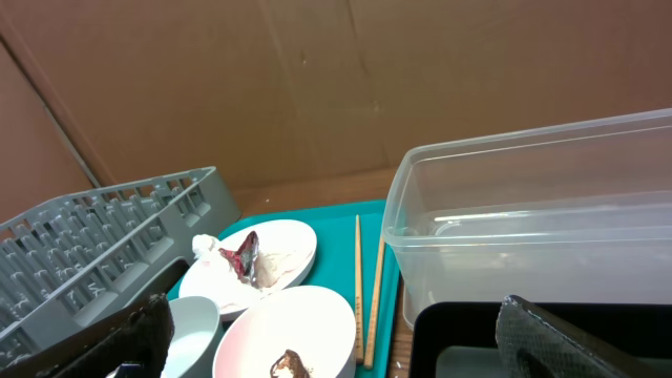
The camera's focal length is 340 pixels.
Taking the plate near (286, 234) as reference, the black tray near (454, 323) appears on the right side in the photo.
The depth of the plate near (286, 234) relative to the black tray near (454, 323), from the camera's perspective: farther.
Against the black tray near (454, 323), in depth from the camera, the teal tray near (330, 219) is farther.
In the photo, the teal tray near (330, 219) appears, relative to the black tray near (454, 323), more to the left.
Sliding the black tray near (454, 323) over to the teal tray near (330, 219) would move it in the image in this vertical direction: up.
